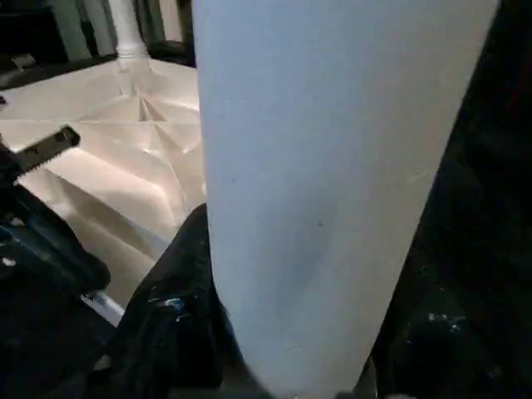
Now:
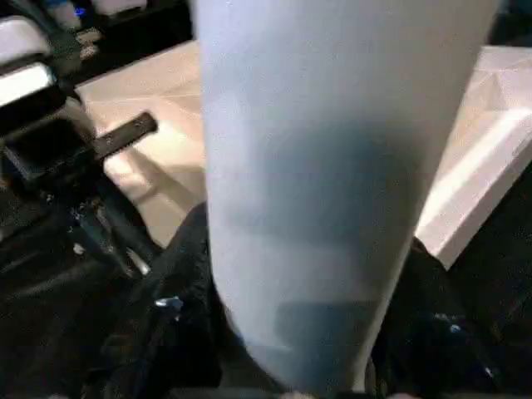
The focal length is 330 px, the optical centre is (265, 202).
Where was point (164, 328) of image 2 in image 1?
on the gripper
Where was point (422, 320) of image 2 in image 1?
on the gripper
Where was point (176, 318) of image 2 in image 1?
on the gripper
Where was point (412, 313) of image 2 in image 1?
on the gripper
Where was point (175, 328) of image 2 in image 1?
on the gripper
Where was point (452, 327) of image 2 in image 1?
on the gripper
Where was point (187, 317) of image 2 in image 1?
on the gripper
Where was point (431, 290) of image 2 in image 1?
on the gripper
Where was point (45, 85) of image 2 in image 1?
out of view
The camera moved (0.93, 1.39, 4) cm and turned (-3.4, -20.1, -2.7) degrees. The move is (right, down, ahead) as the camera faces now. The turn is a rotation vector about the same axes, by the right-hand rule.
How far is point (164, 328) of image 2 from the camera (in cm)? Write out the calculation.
In image 1: it moves with the camera, so can't triangulate
Depth by eye ≈ 5.8 cm
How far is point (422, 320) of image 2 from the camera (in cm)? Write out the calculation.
In image 1: it moves with the camera, so can't triangulate
Depth by eye ≈ 6.2 cm
